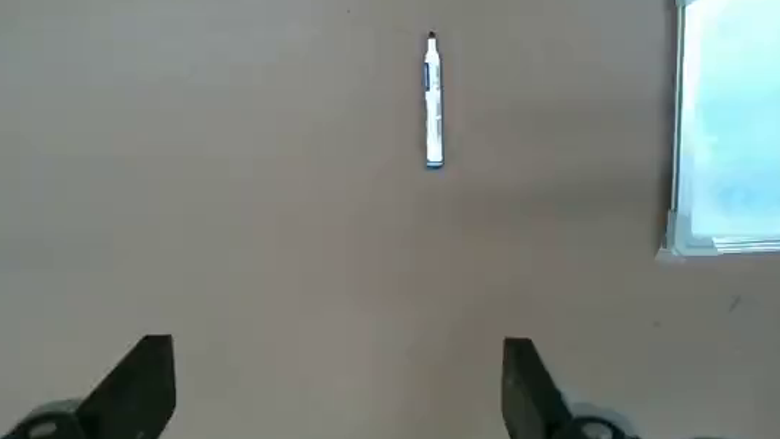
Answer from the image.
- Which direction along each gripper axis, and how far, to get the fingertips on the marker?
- 6.1 cm to the right, then 10.1 cm up, then 42.0 cm forward.
